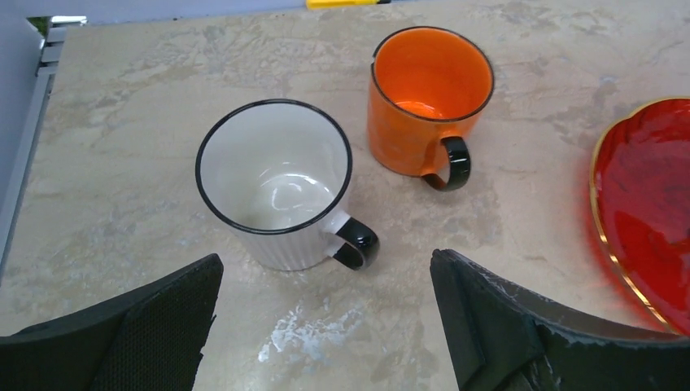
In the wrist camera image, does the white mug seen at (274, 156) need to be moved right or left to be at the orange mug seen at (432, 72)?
right
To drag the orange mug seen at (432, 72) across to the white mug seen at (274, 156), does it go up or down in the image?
down
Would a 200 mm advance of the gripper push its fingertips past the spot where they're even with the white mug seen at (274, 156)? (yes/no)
Yes
